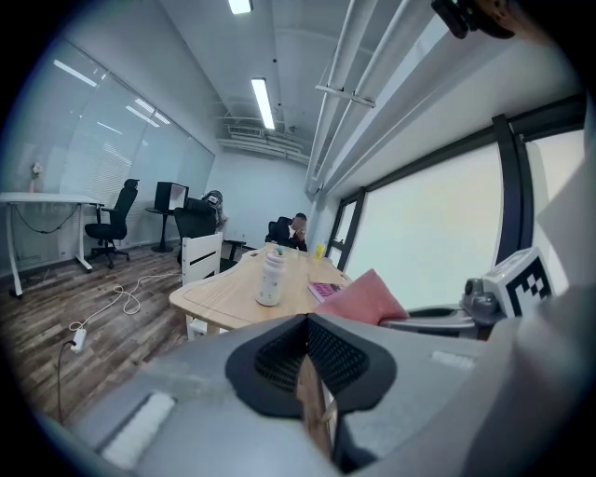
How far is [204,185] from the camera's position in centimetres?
326.3

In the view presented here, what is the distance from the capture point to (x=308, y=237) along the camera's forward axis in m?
3.255

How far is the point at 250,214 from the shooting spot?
3591mm

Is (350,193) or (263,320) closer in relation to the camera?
(263,320)

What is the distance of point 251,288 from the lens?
0.510 metres

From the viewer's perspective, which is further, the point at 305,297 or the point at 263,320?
the point at 305,297

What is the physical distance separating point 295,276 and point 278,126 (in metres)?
3.541

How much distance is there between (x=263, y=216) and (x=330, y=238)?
1925 millimetres

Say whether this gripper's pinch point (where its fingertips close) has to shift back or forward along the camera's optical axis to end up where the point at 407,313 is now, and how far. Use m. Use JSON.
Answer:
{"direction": "forward", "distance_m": 0.029}

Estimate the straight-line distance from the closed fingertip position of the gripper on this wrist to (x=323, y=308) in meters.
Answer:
0.065

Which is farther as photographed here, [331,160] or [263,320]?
[331,160]

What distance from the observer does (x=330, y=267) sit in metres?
1.183

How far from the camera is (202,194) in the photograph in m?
3.299

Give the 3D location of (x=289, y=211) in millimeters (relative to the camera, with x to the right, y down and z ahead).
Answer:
(-312, -803, 3650)

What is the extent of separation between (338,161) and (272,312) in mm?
2061

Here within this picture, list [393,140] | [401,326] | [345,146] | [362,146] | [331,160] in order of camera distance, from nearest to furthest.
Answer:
[401,326]
[393,140]
[362,146]
[345,146]
[331,160]

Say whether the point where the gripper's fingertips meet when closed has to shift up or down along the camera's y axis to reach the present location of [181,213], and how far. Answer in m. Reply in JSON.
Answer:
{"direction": "up", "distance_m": 0.338}

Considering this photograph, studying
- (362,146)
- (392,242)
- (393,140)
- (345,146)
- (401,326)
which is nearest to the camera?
(401,326)

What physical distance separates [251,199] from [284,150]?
1514 mm

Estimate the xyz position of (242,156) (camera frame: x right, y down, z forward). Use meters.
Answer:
(-1.640, -2.401, 3.419)

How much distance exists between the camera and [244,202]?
139.60 inches

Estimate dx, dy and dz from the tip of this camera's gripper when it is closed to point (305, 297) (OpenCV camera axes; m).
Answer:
(0.013, 0.181, 0.447)

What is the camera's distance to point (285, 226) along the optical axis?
2028mm

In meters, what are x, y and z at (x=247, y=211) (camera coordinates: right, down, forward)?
(-1.440, -0.813, 3.575)

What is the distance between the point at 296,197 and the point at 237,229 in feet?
6.032

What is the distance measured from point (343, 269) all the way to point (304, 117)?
2971mm

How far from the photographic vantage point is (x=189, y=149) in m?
2.290
